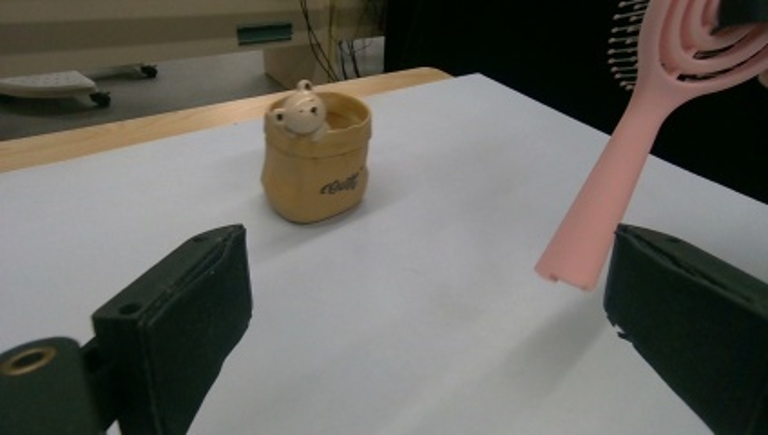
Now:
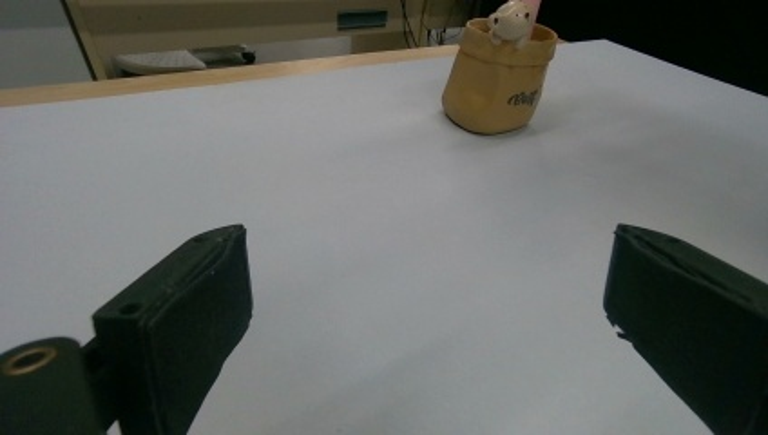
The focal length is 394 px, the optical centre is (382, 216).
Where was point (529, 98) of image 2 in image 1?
[348, 183]
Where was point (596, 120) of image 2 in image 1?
[440, 186]
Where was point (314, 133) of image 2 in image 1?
[96, 244]
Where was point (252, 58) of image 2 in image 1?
[154, 73]
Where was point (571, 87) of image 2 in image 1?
[426, 141]
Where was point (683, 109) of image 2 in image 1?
[534, 160]
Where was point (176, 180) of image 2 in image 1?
out of view
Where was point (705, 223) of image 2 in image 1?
[515, 323]
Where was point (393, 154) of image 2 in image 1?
hidden
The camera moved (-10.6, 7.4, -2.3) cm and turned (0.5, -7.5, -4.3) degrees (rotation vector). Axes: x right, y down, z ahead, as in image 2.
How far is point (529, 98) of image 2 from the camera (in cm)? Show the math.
Same point in image 1: (348, 183)
Lens distortion: small
Corrected for the turn = (348, 183) rotated by (-0.5, 7.5, 4.3) degrees = (402, 186)
Disparity in x = 402 − 529 = -127 px
Pixels from centre = 402 − 382 = 20 px
Depth = (focal length × move right − pixels from centre × move ahead) ÷ disparity = (394 × (-10.6) − 20 × (-2.3)) ÷ (-127) = (-4176.4 − (-46)) ÷ (-127) = -4130.4 ÷ (-127) = 32.5 cm
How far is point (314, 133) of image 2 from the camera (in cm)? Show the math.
Same point in image 1: (96, 244)
Lens distortion: small
Corrected for the turn = (96, 244) rotated by (-0.5, 7.5, 4.3) degrees = (167, 227)
Disparity in x = 167 − 314 = -147 px
Pixels from centre = 167 − 382 = -215 px
Depth = (focal length × move right − pixels from centre × move ahead) ÷ disparity = (394 × (-10.6) − (-215) × (-2.3)) ÷ (-147) = (-4176.4 − 494.5) ÷ (-147) = -4670.9 ÷ (-147) = 31.8 cm
